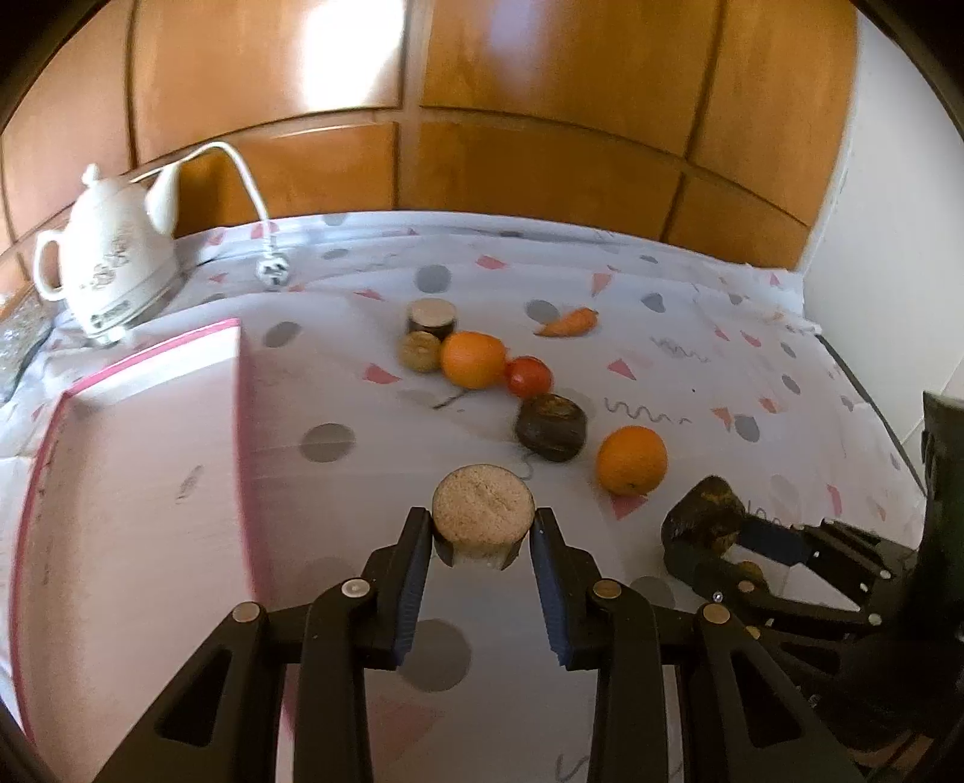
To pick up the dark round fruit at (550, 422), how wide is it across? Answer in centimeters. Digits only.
4.0

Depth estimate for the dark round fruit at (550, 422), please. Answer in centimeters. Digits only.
19.8

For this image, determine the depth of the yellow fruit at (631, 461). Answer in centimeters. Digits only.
17.6

